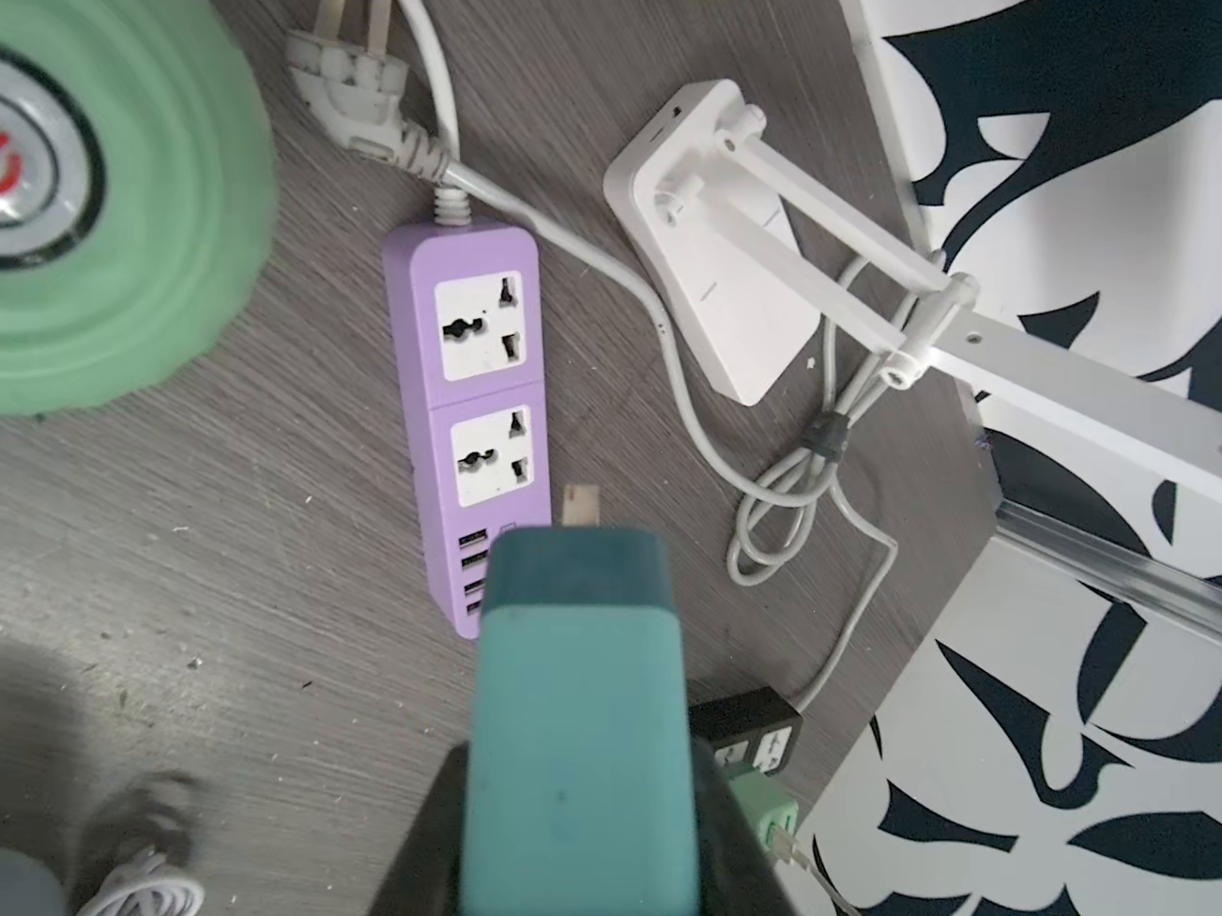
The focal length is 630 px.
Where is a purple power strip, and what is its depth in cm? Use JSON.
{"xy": [459, 272], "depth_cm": 21.7}
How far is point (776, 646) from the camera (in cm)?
48.0
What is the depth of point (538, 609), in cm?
7.4
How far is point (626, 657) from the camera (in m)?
0.071
